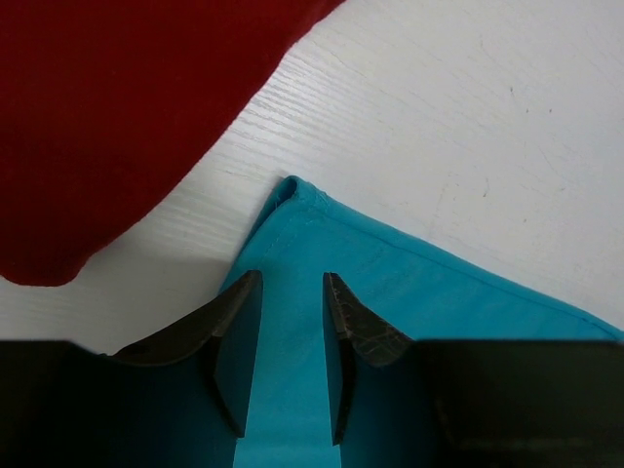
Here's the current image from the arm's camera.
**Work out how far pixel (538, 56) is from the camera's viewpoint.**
8.5 inches

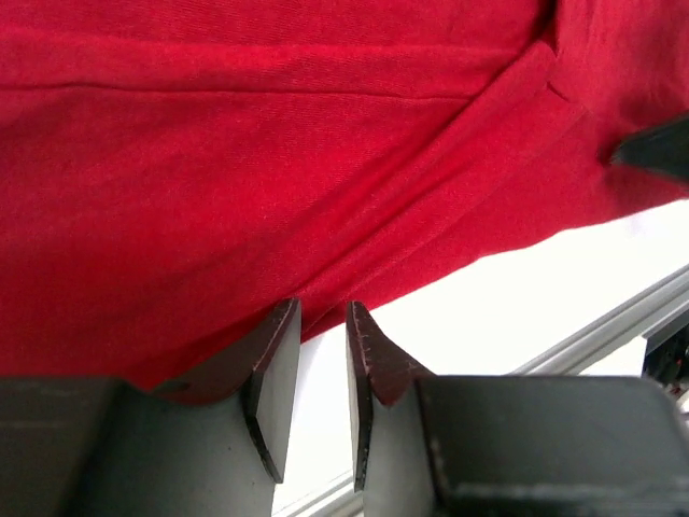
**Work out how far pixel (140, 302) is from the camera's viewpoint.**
4.9 inches

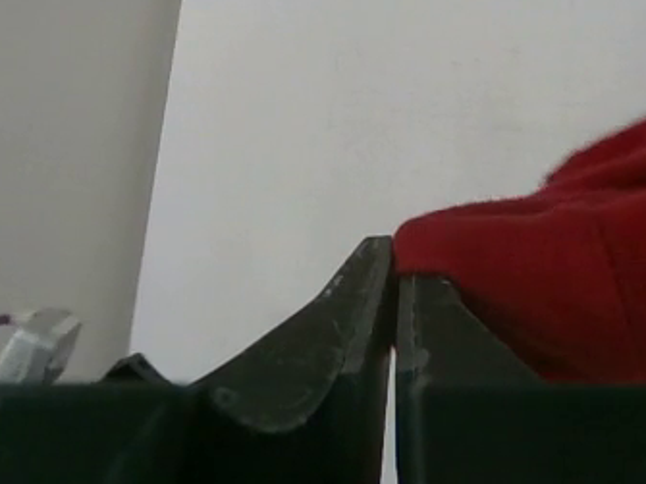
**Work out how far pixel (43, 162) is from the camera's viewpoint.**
33.0 inches

